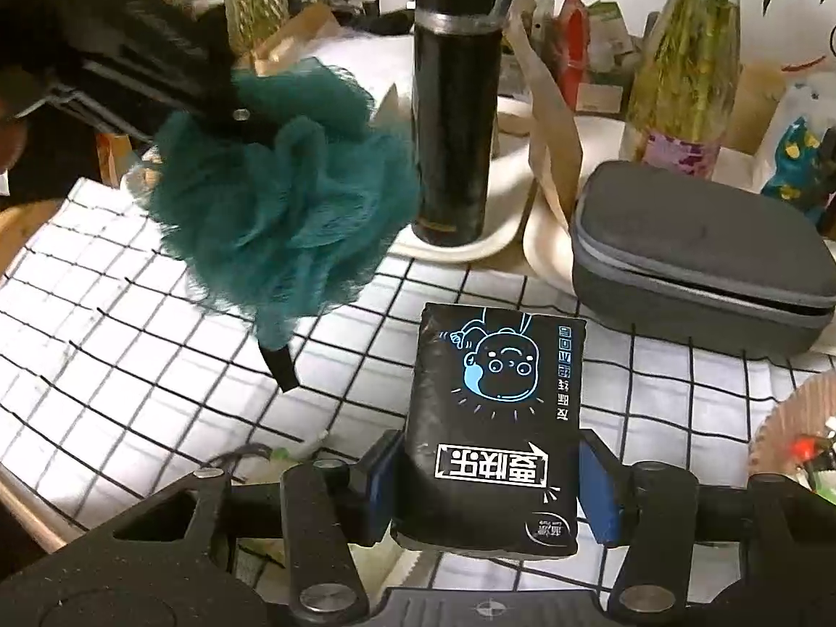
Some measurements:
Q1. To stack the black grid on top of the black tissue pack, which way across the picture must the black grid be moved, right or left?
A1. Right

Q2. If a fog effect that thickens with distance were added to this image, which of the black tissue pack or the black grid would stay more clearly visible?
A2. The black tissue pack

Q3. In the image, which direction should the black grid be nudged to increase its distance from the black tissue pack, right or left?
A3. Left

